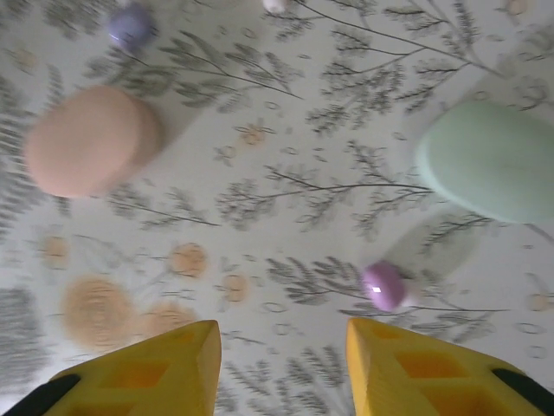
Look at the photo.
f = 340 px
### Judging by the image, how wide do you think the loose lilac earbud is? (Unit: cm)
1.7 cm

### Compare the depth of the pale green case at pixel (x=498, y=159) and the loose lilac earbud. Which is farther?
the loose lilac earbud

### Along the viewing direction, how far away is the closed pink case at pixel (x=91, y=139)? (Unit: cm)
14.5 cm

